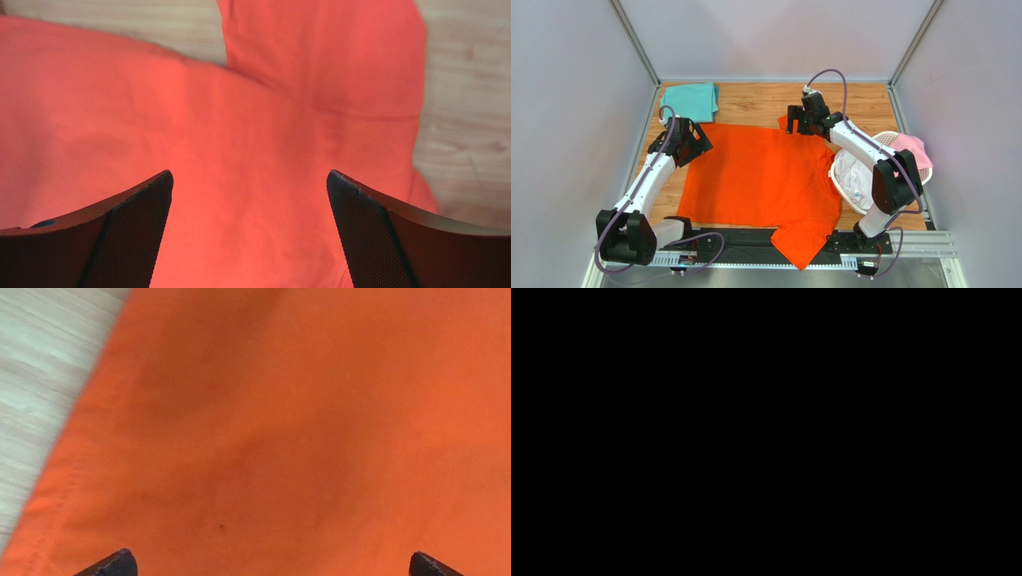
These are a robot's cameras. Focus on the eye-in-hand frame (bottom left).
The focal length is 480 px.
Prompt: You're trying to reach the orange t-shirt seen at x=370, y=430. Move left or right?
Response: Right.

